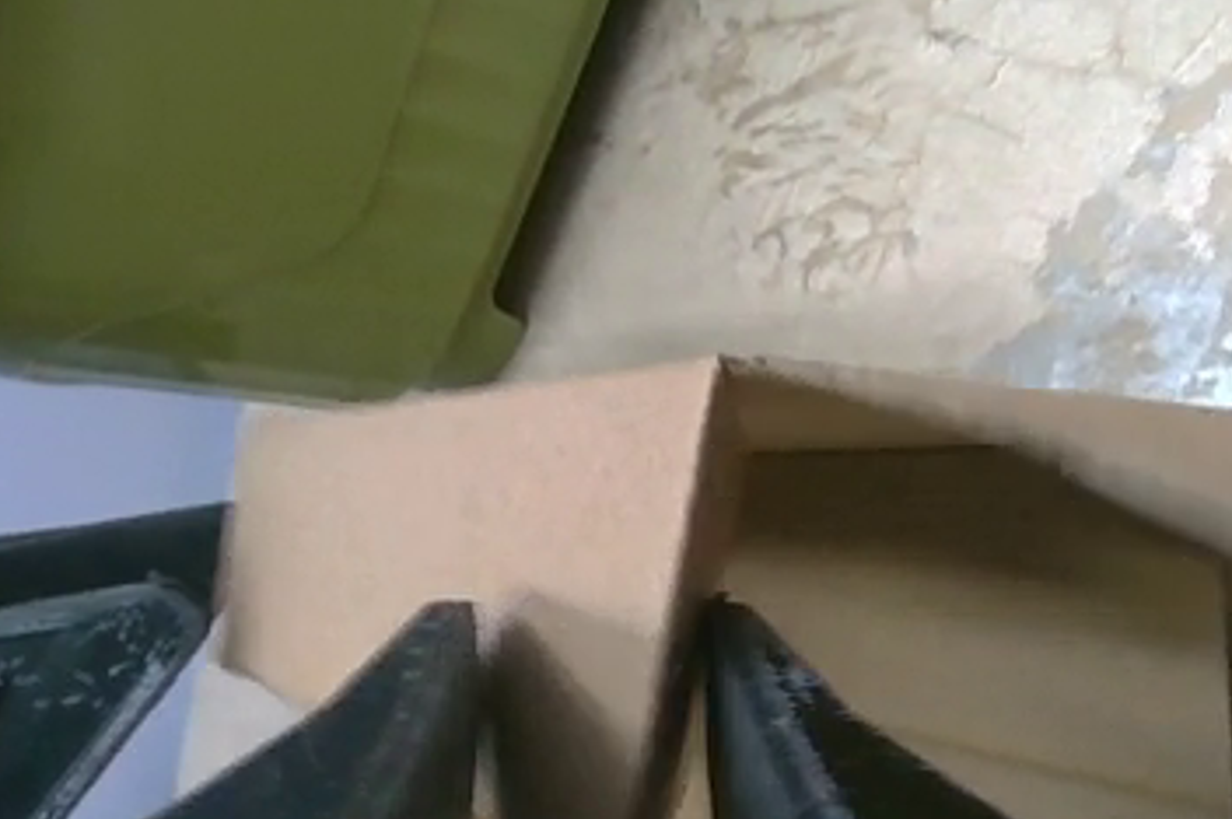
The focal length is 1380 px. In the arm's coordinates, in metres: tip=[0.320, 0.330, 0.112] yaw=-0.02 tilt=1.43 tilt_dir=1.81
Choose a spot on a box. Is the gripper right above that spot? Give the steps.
Box: at (1219, 645)
Going straight down, the gripper lands at: (585, 631)
Error right in the picture ~ 0.008 m
Error up in the picture ~ 0.009 m
Picture right, in the arm's axes = (cos(yaw), sin(yaw)) = (cos(-0.02), sin(-0.02)) = (1.000, -0.020)
Picture up, in the arm's axes = (-sin(yaw), cos(yaw)) = (0.020, 1.000)
Move = error right * picture right + error up * picture up = 0.008 * (1.000, -0.020) + 0.009 * (0.020, 1.000) = (0.008, 0.009) m
Goal = tip + move = (0.320, 0.330) + (0.008, 0.009) = (0.328, 0.339) m
Length of the move = sqrt(0.008**2 + 0.009**2) = 0.012 m
Lined up (within 0.02 m)? 0.012 < 0.02, so yes
